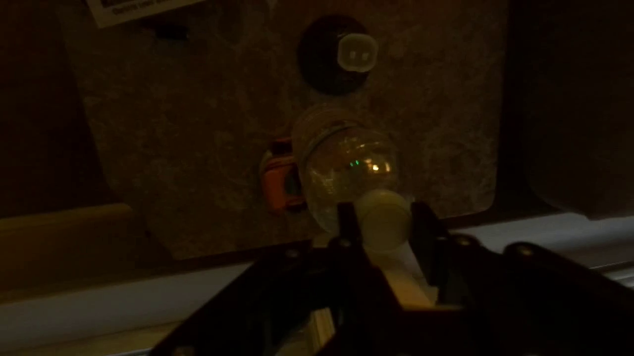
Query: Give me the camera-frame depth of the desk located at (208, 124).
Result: About 44.7 centimeters.
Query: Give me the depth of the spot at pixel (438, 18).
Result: About 45.0 centimeters.
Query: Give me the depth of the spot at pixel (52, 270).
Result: About 71.5 centimeters.
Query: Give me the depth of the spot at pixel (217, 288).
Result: About 57.1 centimeters.
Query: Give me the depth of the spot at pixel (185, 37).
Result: About 40.6 centimeters.
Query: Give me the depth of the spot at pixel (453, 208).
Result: About 54.4 centimeters.
